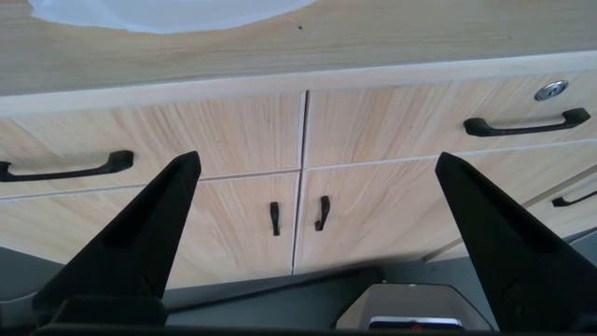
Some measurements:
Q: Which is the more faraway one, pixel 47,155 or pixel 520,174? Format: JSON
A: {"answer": "pixel 520,174"}
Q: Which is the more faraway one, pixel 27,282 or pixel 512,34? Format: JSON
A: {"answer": "pixel 27,282"}
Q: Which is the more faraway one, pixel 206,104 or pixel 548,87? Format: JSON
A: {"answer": "pixel 548,87"}
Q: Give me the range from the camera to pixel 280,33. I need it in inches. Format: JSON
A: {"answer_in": 9.4}
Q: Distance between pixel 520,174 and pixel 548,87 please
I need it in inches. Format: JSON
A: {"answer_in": 8.5}
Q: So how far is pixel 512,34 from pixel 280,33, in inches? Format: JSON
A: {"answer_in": 7.1}
